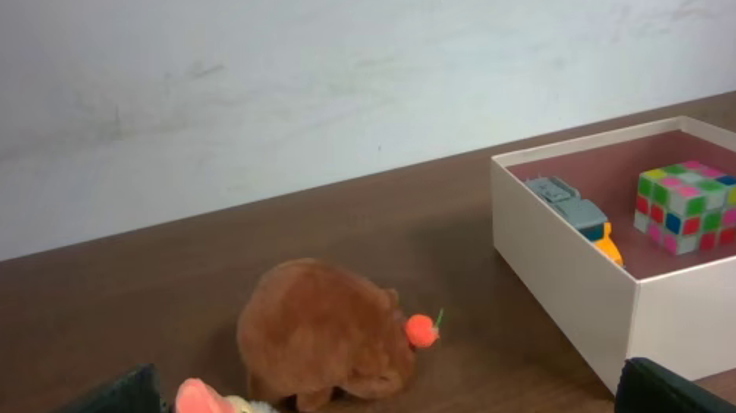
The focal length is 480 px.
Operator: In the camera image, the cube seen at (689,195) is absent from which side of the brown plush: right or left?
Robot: Left
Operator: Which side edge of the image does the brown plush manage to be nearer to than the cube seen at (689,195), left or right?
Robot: Left
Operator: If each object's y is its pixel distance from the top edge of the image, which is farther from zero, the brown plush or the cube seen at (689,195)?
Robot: The brown plush
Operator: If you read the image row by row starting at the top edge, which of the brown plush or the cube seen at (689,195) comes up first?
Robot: The cube
